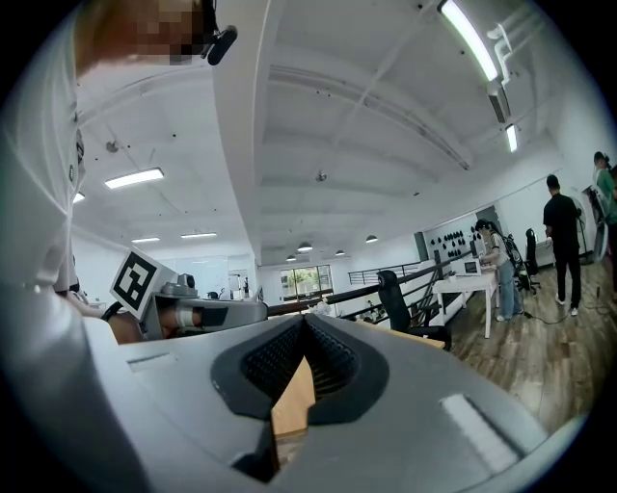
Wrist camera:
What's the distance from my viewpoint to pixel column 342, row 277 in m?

roughly 7.88 meters

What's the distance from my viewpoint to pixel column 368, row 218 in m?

roughly 6.41 meters

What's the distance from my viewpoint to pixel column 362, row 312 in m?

roughly 1.40 meters

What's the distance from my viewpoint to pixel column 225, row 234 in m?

roughly 5.24 meters

